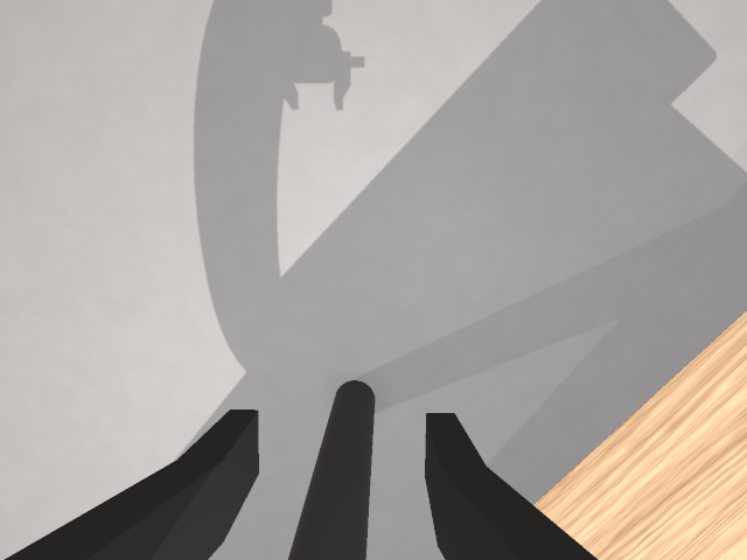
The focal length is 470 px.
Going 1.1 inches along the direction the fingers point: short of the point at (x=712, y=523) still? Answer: yep
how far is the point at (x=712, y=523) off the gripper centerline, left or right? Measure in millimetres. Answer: 151 millimetres to the right
